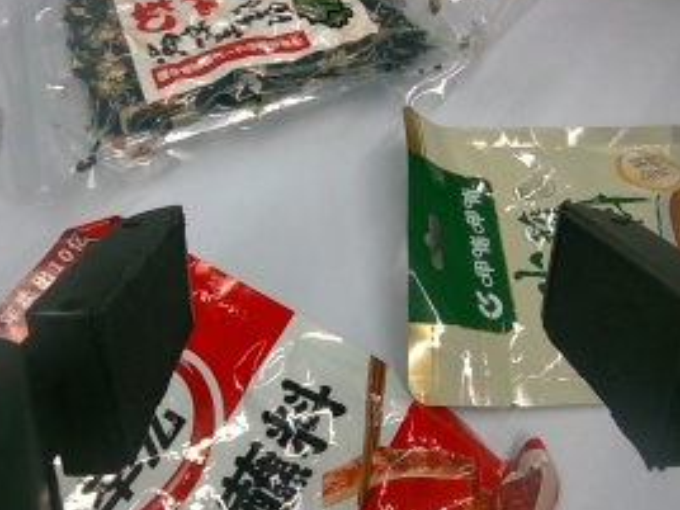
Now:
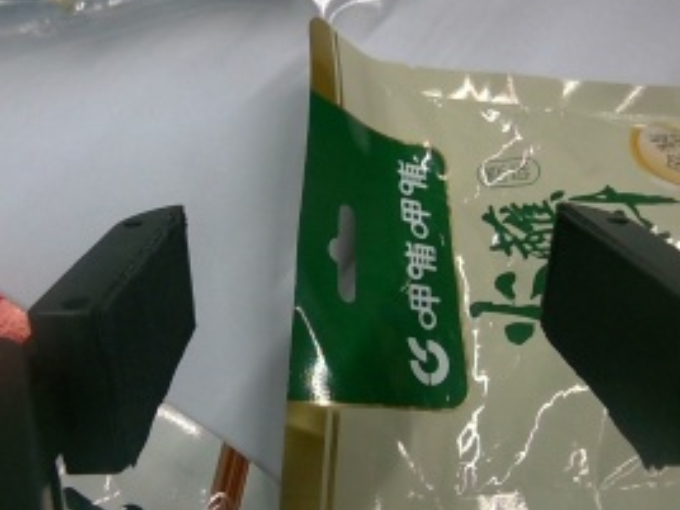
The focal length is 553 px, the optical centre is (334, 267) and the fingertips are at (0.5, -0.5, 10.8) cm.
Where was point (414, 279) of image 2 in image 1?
[477, 258]
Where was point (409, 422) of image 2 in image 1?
[480, 339]
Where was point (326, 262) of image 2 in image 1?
[424, 248]
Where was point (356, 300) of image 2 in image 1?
[444, 269]
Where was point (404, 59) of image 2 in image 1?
[460, 124]
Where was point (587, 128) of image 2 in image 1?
[587, 158]
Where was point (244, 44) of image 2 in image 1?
[357, 124]
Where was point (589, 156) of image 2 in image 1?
[588, 175]
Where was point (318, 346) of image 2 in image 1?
[425, 293]
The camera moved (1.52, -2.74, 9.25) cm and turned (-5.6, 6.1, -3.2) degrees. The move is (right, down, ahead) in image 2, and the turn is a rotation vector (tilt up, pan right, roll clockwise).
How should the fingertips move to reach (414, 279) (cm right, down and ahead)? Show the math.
Same point in image 1: (477, 258)
Lens distortion: small
With the camera's turn undone = (477, 258) rotated by (5.6, -6.1, 3.2) degrees = (418, 211)
Shift in y = 211 - 279 = -68 px
Pixels from centre = 211 - 267 = -56 px
Depth = (focal length · move down - pixels from centre · move ahead) / shift = (553 · (-2.74) - (-56) · 9.25) / (-68) = (-1515.22 - (-518)) / (-68) = -997.22 / (-68) = 14.7 cm
Right of the camera = (x - centre x) · depth / focal length = (414 - 334) · 14.7 / 553 = 2.1 cm
Down from the camera = (y - centre y) · depth / focal length = (279 - 267) · 14.7 / 553 = 0.3 cm
Offset = (right, down, depth) - fingertips = (2.1, 0.3, 14.7) - (0.5, -0.5, 10.8) = (1.6, 0.8, 3.9) cm
Between the fingers? no
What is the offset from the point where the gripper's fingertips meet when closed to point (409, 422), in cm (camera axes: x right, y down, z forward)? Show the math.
Same point in image 1: (480, 339)
Lens distortion: small
With the camera's turn undone = (480, 339) rotated by (5.6, -6.1, 3.2) degrees = (415, 290)
Shift in y = 290 - 422 = -132 px
Pixels from centre = 290 - 267 = 23 px
Depth = (focal length · move down - pixels from centre · move ahead) / shift = (553 · (-2.74) - 23 · 9.25) / (-132) = (-1515.22 - 212.75) / (-132) = -1727.97 / (-132) = 13.1 cm
Right of the camera = (x - centre x) · depth / focal length = (409 - 334) · 13.1 / 553 = 1.8 cm
Down from the camera = (y - centre y) · depth / focal length = (422 - 267) · 13.1 / 553 = 3.7 cm
Offset = (right, down, depth) - fingertips = (1.8, 3.7, 13.1) - (0.5, -0.5, 10.8) = (1.3, 4.2, 2.3) cm
Between the fingers? no
